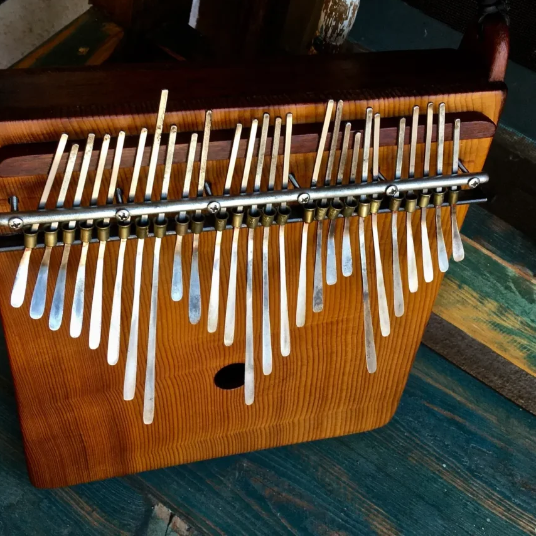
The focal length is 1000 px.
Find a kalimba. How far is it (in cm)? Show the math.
Position in the image: (220, 240)
Edges: (4, 317), (490, 140)
Size in the image = √((490 − 4)² + (317 − 140)²) = 517 px
Real size ≈ 23.7 cm
Depth = focal length × real size ÷ size in the image = 1000 × 23.7 ÷ 517 = 45.8 cm
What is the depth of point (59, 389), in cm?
49.0
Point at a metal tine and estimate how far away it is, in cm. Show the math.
Position in the image: (139, 257)
Edges: (126, 398), (162, 90)
Size in the image = √((162 − 126)² + (398 − 90)²) = 310 px
Real size ≈ 13.7 cm
Depth = focal length × real size ÷ size in the image = 1000 × 13.7 ÷ 310 = 44.2 cm
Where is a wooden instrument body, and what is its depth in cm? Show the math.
Position in the image: (186, 351)
Edges: (24, 420), (463, 54)
Size in the image = √((463 − 24)² + (420 − 54)²) = 572 px
Real size ≈ 27.7 cm
Depth = focal length × real size ÷ size in the image = 1000 × 27.7 ÷ 572 = 48.4 cm
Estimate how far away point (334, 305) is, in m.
0.51
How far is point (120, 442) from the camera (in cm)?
52.6
